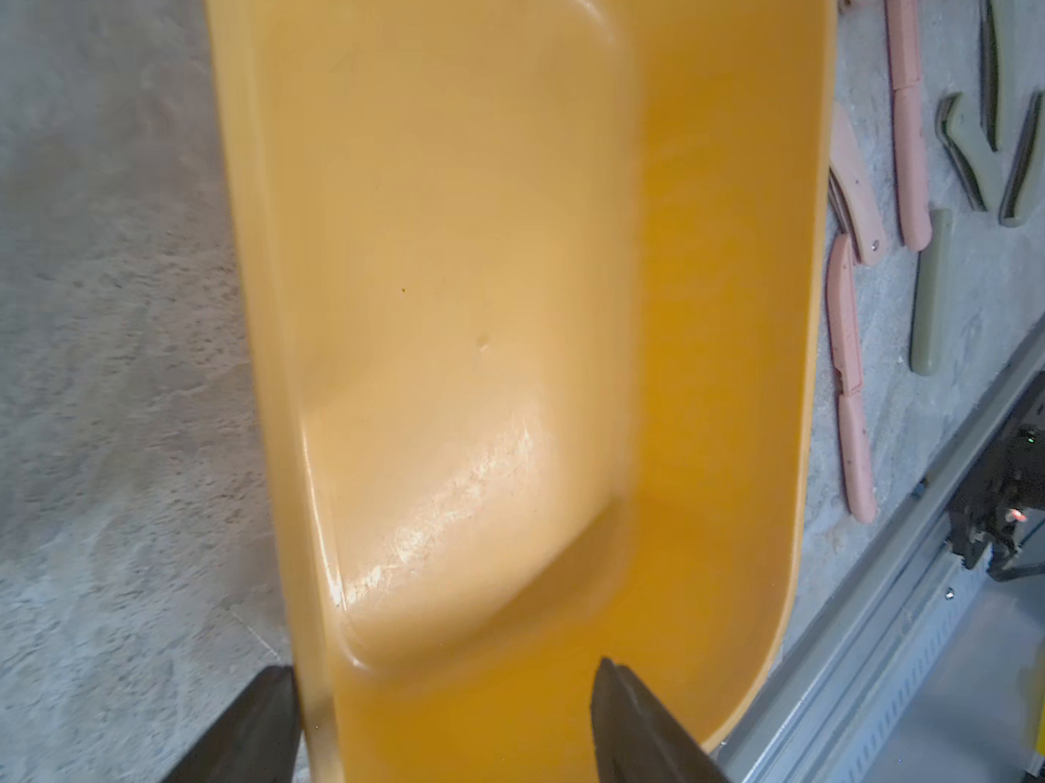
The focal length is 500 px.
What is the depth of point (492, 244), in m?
0.163
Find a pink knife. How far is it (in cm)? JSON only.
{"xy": [845, 347], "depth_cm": 28.5}
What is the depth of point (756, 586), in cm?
16.5
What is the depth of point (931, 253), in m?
0.315
